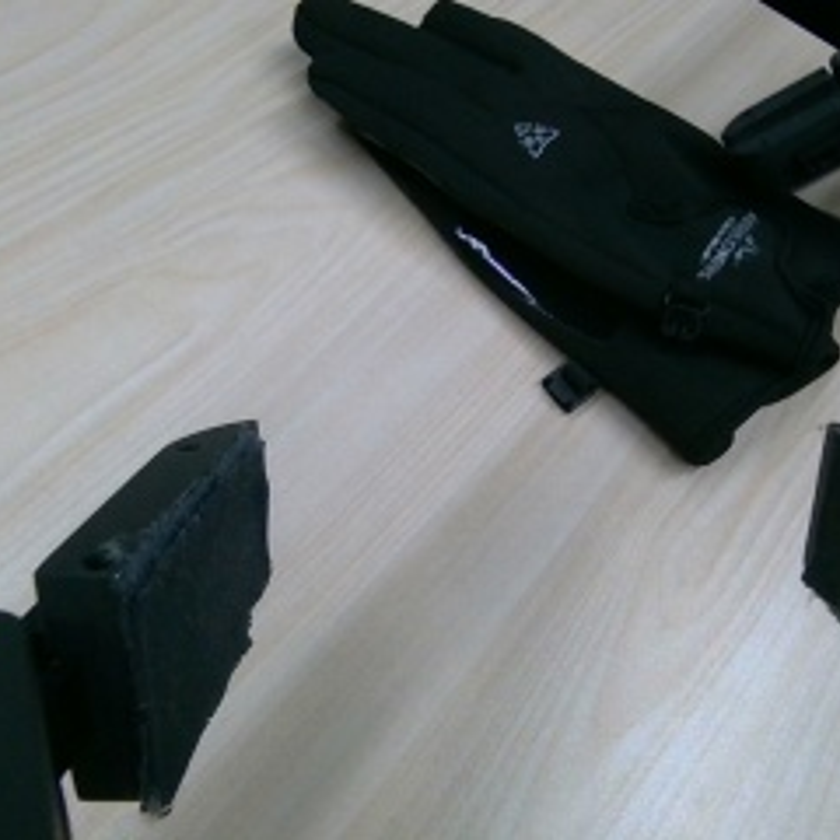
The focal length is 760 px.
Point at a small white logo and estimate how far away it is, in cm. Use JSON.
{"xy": [537, 134], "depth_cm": 28.0}
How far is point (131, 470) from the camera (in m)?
0.201
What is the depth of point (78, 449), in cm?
20.0
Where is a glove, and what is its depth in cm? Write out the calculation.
Pixel: (603, 187)
Opposite edges: (311, 72), (822, 369)
Size in the image = sqrt((822 - 311)^2 + (369 - 72)^2) = 591 px
True size ≈ 20.5 cm
Distance from the camera = focal length * true size / size in the image = 760 * 20.5 / 591 = 26.4 cm
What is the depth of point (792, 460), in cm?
24.8
